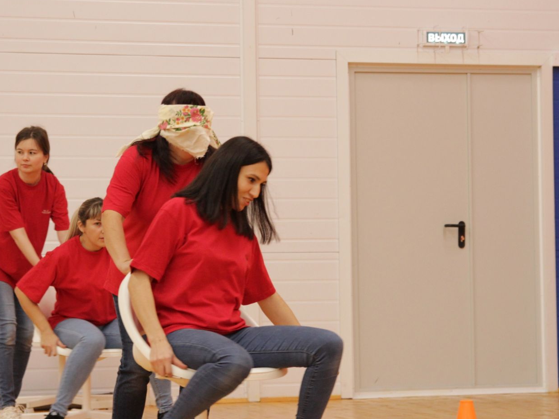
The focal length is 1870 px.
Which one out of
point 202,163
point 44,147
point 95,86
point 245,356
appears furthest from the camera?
point 95,86

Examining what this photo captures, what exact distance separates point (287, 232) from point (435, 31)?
1.75 meters

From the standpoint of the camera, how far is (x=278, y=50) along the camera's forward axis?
12322mm

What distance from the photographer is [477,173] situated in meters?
12.8

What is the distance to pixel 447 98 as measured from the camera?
12798 mm

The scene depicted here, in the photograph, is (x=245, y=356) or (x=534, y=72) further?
(x=534, y=72)

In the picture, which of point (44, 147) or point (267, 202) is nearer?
point (44, 147)

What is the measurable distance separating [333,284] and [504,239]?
1.34m

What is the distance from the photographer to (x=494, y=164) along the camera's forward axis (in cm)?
1289

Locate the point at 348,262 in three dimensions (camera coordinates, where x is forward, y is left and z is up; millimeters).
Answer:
(12294, -457, -347)

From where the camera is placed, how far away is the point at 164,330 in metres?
5.69

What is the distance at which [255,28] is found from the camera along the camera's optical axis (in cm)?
1223

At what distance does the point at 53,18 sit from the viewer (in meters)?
11.9

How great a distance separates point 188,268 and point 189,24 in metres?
6.60

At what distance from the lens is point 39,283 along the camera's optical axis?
9106 mm

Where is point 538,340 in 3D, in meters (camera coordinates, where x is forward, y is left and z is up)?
(12.87, -1.78, -0.90)

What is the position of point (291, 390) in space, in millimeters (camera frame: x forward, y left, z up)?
(12148, -76, -1178)

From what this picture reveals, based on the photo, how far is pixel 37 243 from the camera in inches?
396

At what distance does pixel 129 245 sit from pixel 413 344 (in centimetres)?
616

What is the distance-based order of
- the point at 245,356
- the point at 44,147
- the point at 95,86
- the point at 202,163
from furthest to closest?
the point at 95,86, the point at 44,147, the point at 202,163, the point at 245,356

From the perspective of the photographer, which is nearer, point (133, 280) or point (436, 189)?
point (133, 280)

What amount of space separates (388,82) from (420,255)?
3.93ft

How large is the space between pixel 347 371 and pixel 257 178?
6565 mm
